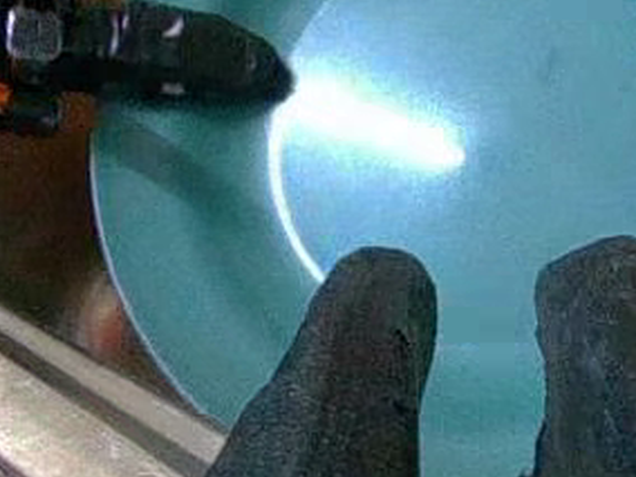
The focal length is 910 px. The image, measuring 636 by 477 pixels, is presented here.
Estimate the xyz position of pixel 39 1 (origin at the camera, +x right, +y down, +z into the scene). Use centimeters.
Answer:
(-8.0, -6.9, 26.6)

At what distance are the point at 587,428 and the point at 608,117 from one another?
19.7 cm

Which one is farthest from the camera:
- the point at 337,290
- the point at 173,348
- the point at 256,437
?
the point at 173,348

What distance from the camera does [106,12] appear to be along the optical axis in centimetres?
27.1

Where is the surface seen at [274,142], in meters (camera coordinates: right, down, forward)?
(-0.014, -0.031, 0.289)

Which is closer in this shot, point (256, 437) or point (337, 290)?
point (256, 437)

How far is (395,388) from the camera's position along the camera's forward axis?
7.4cm

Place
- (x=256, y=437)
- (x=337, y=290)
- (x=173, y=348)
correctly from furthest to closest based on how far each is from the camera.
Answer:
(x=173, y=348) > (x=337, y=290) > (x=256, y=437)

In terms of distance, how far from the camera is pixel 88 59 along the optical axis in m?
0.269

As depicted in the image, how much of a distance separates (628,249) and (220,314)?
0.183 metres

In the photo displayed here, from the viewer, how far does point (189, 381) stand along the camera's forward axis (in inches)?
9.94

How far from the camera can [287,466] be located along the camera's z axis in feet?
0.217

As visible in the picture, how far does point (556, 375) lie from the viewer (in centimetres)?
8.7

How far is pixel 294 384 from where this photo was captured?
0.075m

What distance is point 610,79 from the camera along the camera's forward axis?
257 mm

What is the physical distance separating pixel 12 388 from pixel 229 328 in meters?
0.064

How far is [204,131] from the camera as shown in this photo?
11.35 inches

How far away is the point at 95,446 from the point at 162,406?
16 millimetres

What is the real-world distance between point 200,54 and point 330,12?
0.047 meters

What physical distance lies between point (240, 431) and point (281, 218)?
0.210 metres

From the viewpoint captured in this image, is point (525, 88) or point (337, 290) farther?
point (525, 88)

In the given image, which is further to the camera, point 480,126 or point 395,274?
point 480,126

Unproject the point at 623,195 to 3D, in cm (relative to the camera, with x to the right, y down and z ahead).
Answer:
(8.6, -1.2, 24.8)
